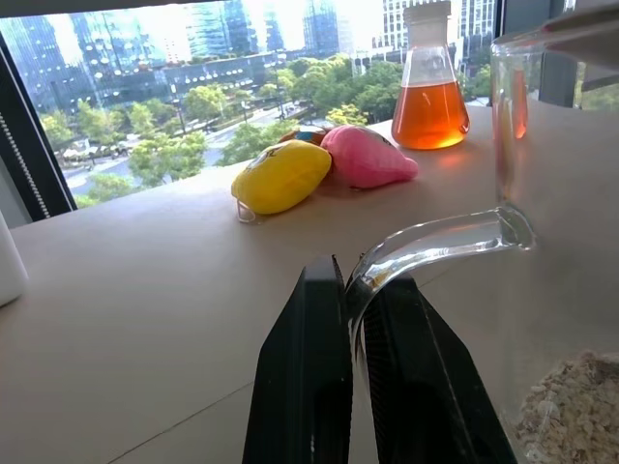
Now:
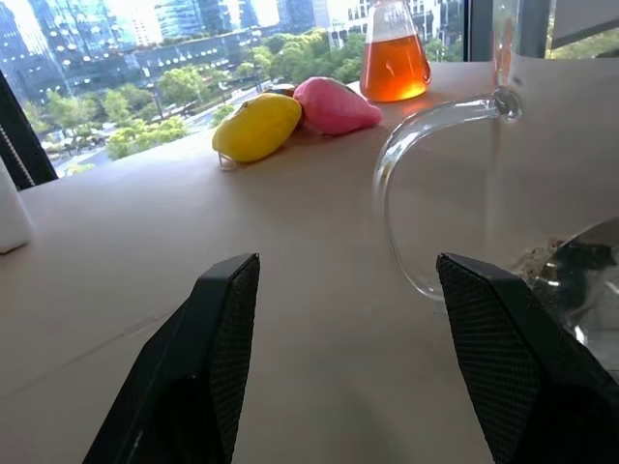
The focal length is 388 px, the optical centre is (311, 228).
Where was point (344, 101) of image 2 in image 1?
[380, 154]
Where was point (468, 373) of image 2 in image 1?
on the gripper
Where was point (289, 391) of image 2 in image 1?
out of view
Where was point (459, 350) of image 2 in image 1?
on the gripper
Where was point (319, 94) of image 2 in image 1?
[352, 145]
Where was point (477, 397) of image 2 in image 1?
on the gripper
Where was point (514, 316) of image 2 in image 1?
on the gripper
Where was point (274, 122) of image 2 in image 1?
[305, 173]
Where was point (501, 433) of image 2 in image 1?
on the gripper
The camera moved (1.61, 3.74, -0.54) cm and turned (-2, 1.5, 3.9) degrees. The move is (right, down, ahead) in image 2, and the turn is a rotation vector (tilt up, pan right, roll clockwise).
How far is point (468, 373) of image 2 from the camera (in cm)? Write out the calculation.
In image 1: it moves with the camera, so can't triangulate
Depth ≈ 8.1 cm
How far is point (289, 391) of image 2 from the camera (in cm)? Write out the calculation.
In image 1: out of view, so can't triangulate
Depth ≈ 11.4 cm
